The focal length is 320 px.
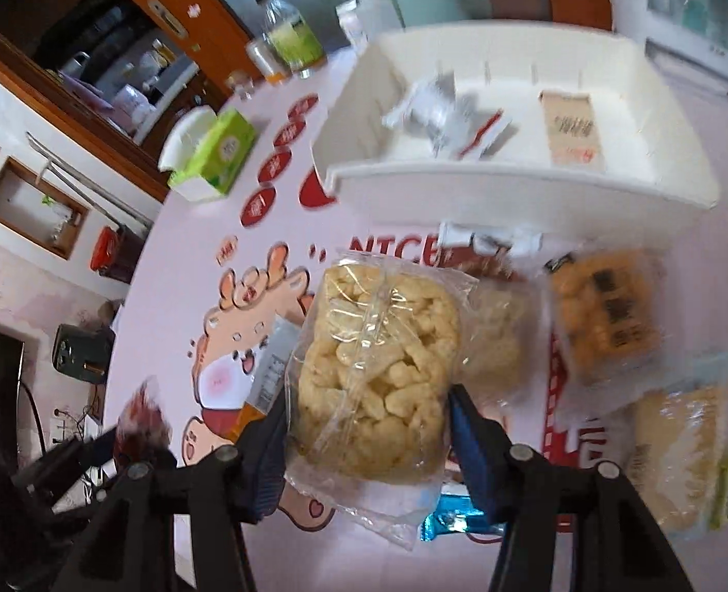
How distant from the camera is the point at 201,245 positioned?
39.9 cm

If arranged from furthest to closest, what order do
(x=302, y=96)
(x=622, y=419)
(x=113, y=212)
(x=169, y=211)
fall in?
(x=113, y=212) > (x=169, y=211) > (x=302, y=96) > (x=622, y=419)

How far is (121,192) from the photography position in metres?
1.101

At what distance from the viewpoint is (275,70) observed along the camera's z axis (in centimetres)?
48.3

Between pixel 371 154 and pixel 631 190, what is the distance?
245mm

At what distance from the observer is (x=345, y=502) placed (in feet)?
0.308

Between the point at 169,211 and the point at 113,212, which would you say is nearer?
the point at 169,211

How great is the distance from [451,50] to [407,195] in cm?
23.5

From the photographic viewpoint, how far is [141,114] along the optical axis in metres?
0.948

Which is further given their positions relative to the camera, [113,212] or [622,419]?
[113,212]

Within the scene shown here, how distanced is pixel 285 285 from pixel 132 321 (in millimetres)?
340

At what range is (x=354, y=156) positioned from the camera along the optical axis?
0.279m

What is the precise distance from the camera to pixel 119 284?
1182 mm

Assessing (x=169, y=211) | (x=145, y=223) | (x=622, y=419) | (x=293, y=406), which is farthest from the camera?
(x=145, y=223)

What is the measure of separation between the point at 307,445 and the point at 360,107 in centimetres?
30.3

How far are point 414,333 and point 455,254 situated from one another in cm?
13.6

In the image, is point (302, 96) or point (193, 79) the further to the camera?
point (193, 79)

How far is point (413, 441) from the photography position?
96 mm

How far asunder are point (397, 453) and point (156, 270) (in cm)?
50.1

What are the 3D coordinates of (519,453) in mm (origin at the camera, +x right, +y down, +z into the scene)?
(44, 44, 73)

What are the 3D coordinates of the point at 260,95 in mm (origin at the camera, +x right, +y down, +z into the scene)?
(-216, -416, 533)

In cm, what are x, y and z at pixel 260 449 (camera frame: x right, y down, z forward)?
(-3.1, 4.4, 8.1)

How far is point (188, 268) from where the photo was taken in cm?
39.4
